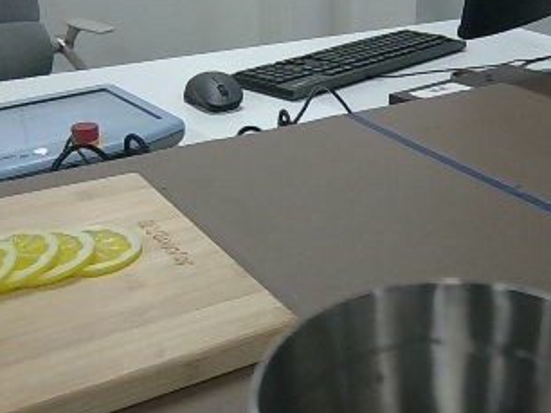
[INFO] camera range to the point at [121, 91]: 112.1 cm.
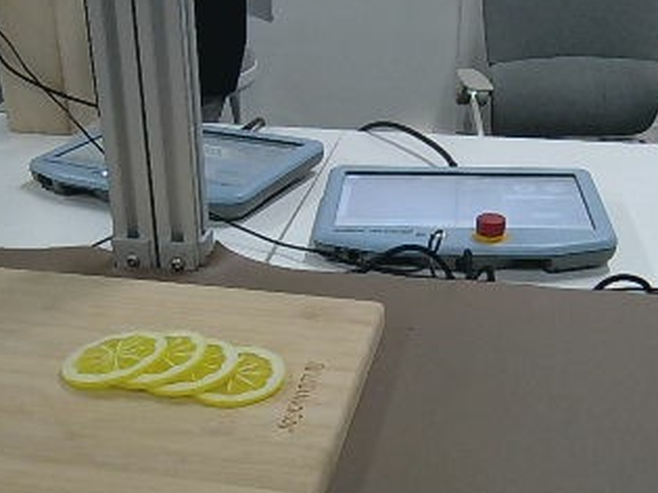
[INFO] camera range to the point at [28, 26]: 131.8 cm.
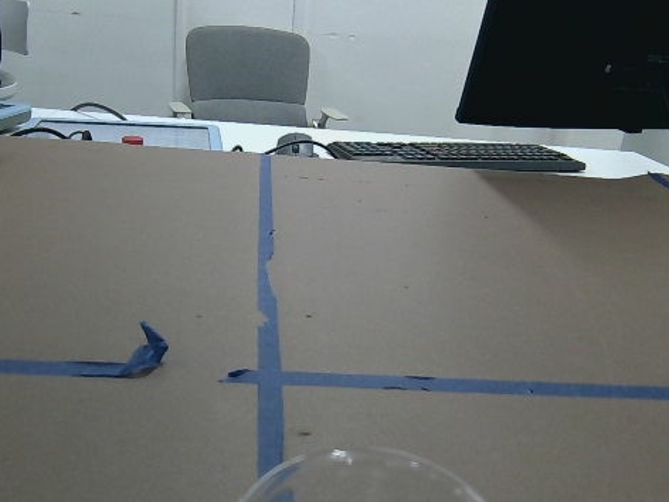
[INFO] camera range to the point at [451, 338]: 32.9 cm.
